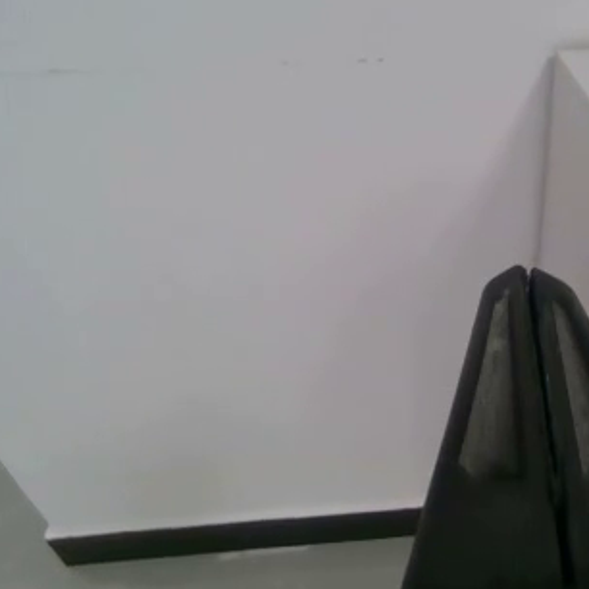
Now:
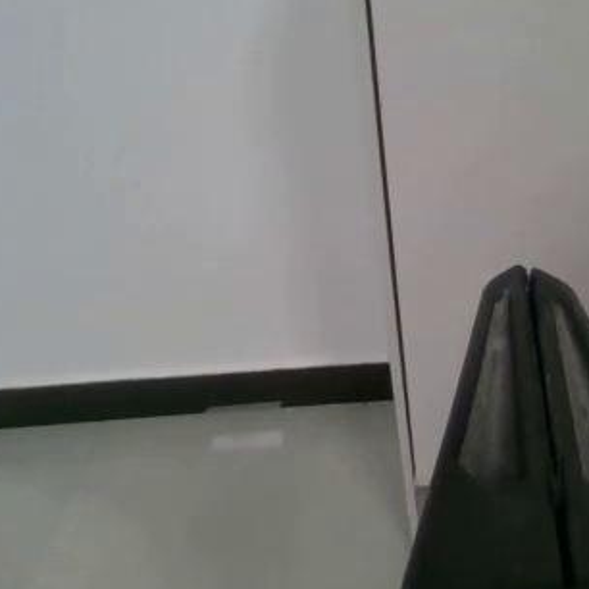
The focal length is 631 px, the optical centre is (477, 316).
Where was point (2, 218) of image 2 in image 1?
[169, 405]
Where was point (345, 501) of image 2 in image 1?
out of view
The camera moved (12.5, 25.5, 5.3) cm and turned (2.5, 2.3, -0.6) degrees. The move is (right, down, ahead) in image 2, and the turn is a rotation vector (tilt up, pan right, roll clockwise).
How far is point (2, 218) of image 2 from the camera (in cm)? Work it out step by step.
Match in image 1: (169, 405)
Lens distortion: small
Corrected for the turn = (169, 405) rotated by (-2.5, -2.3, 0.6) degrees = (134, 432)
Disparity in y = 432 - 218 = 214 px
Pixels from centre = 432 - 316 = 116 px
Depth = (focal length × move down - pixels from centre × move ahead) / disparity = (631 × 25.5 - 116 × 5.3) / 214 = (16090.5 - 614.8) / 214 = 15475.7 / 214 = 72.3 cm
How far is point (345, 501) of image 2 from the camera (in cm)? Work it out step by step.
Match in image 1: out of view, so can't triangulate
Depth ≈ 81.5 cm
